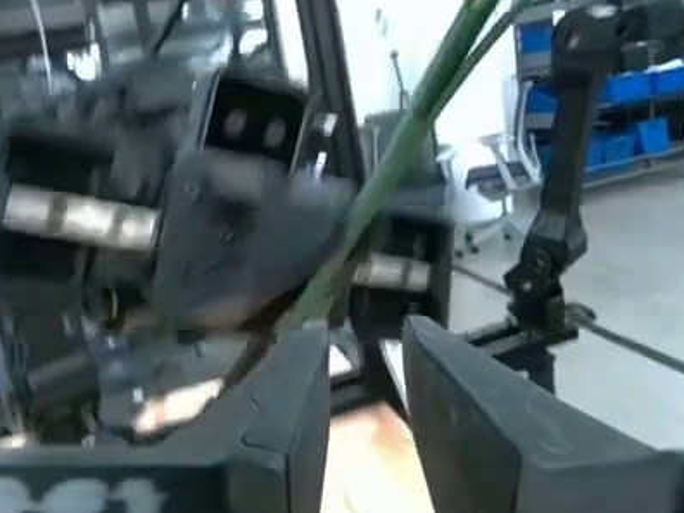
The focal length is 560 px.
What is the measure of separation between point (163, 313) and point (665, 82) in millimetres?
5508

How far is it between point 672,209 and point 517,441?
5025 millimetres

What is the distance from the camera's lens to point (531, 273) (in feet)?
2.42

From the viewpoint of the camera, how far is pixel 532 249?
2.380ft

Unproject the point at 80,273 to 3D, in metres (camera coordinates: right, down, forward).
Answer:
(-0.091, 0.006, 0.191)

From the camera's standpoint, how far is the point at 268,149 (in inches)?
9.45

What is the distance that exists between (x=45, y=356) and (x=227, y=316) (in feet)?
1.43

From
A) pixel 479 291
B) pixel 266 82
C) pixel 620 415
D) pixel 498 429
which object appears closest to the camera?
pixel 498 429

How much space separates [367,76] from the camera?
4.09 metres

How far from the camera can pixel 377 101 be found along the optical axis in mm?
4134

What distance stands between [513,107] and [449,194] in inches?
30.31

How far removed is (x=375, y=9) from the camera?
3966mm

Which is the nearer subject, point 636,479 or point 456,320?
point 636,479

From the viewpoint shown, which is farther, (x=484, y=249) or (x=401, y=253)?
(x=484, y=249)

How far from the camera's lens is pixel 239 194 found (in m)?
0.18

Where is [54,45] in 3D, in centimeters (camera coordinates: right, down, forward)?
(-215.4, -157.7, 404.4)

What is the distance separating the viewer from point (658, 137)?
479.9 centimetres

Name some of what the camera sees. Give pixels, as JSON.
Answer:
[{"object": "stem", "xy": [429, 85]}]
